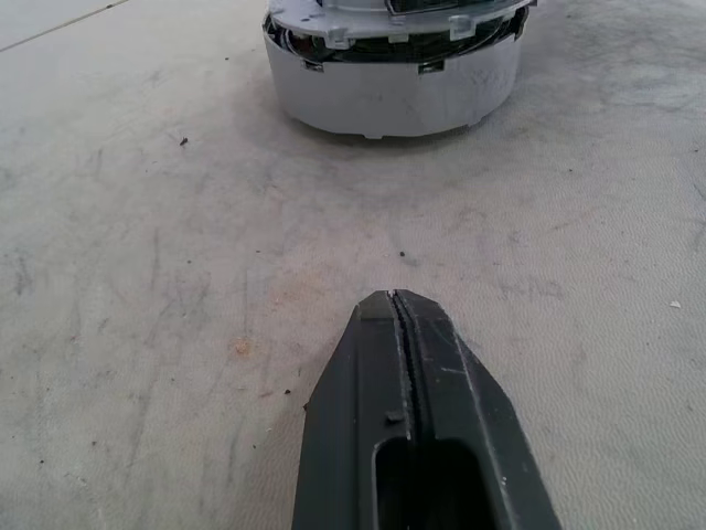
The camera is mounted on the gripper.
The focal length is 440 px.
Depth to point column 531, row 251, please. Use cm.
10.5cm

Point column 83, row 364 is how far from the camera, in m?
0.092m

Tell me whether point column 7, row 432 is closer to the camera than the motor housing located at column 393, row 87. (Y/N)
Y

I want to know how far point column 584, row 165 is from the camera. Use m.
0.124m

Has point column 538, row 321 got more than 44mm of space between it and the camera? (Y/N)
Y

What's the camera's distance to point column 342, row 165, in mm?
131mm

